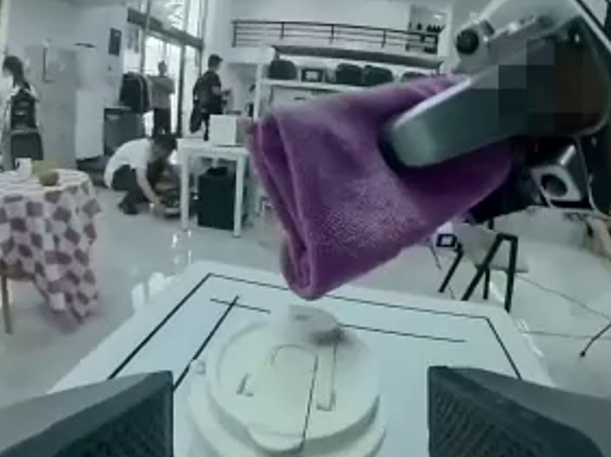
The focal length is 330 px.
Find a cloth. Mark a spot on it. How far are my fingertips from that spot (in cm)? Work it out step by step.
Where the fingertips would meet: pixel (328, 369), depth ≈ 11.0 cm
Cloth: pixel (352, 211), depth ≈ 13.4 cm
Forward = object depth - fingertip depth = 13.4 - 11.0 = 2.4 cm
Right of the fingertips ≈ 1.1 cm
Down from the fingertips ≈ -5.6 cm
Straight-line distance = sqrt(forward^2 + right^2 + down^2) = sqrt(2.4^2 + 1.1^2 + (-5.6)^2) = 6.2 cm
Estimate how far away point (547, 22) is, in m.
0.147
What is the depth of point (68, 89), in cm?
390.2
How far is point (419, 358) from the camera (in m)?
0.436
